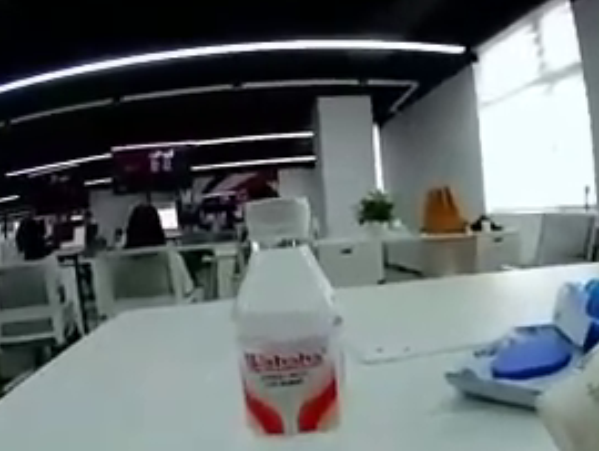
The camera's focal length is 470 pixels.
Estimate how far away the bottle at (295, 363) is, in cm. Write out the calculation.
Actual span ≈ 4.9 cm
Edges: (242, 370), (343, 358)
Apparent span = √((343 - 242)² + (370 - 358)²) = 102 px
Distance = focal length · actual span / apparent span = 470 · 4.9 / 102 = 22.6 cm
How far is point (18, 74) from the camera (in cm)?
331.2
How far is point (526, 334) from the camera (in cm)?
54.6
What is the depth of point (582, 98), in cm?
315.4
